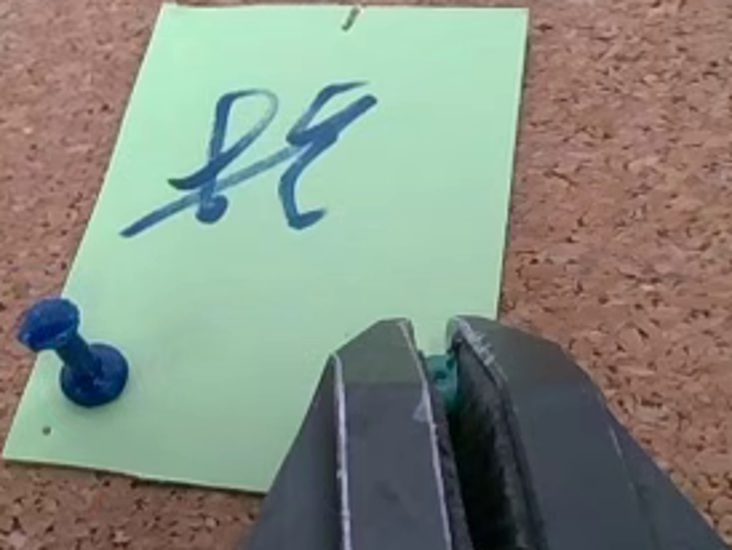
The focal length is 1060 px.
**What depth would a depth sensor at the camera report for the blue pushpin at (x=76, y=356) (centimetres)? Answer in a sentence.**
Relative to the camera, the blue pushpin at (x=76, y=356) sits at a depth of 11.1 centimetres.

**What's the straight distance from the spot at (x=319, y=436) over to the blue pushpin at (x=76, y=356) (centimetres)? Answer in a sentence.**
Going straight from the spot at (x=319, y=436) to the blue pushpin at (x=76, y=356) covers 4.1 centimetres.

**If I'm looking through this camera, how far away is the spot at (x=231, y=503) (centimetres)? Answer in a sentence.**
From the lens, the spot at (x=231, y=503) is about 10.7 centimetres away.

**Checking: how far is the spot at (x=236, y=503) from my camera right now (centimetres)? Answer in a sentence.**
The z-distance from the camera to the spot at (x=236, y=503) is 10.7 centimetres.

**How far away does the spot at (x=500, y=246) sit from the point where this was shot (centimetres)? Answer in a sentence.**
Judging by eye, the spot at (x=500, y=246) is 12.4 centimetres from the camera.

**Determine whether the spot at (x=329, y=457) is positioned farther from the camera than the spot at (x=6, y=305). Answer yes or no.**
no

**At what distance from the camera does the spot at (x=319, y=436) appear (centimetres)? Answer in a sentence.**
The picture puts the spot at (x=319, y=436) at a depth of 8.1 centimetres.

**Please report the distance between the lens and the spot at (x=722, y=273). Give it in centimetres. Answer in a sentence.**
The picture puts the spot at (x=722, y=273) at a depth of 11.9 centimetres.

